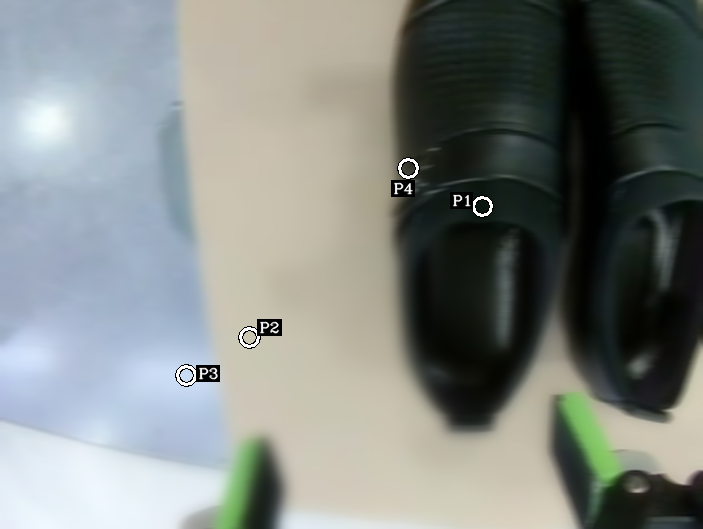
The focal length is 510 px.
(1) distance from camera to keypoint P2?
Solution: 34.8 centimeters
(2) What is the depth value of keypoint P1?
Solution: 19.3 centimeters
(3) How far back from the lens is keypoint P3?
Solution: 151.6 centimeters
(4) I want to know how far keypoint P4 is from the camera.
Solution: 23.5 centimeters
